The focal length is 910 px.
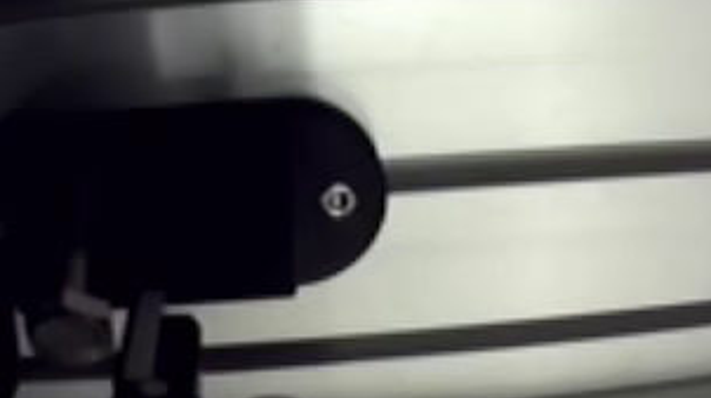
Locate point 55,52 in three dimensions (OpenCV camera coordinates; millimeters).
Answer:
(-66, -33, 192)

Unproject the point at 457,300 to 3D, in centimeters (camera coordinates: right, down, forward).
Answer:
(2.7, 2.6, 23.3)

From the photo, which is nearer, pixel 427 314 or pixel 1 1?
pixel 1 1

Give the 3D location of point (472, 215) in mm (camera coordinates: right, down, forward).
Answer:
(29, 4, 223)

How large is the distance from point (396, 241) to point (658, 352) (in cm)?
8.9

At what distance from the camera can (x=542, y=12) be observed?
0.200 metres

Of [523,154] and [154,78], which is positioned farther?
[523,154]

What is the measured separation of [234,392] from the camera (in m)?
0.241

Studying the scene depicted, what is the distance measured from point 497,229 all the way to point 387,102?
1.78 inches

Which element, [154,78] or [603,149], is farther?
[603,149]

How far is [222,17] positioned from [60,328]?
0.075m

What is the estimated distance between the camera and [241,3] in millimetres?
192

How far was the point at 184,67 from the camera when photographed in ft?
0.647

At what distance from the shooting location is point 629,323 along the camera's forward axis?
248 mm

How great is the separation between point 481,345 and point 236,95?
98mm

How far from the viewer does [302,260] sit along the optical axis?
20.7 centimetres

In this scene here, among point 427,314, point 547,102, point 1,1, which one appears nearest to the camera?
point 1,1

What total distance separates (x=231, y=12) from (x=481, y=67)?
58 mm

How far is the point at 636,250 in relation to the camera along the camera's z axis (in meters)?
0.232

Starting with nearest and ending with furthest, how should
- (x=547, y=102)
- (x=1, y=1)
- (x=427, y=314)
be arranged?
(x=1, y=1) → (x=547, y=102) → (x=427, y=314)

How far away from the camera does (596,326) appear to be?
24.7 centimetres

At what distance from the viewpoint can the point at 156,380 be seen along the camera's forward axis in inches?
5.44

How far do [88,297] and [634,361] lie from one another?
0.159 m
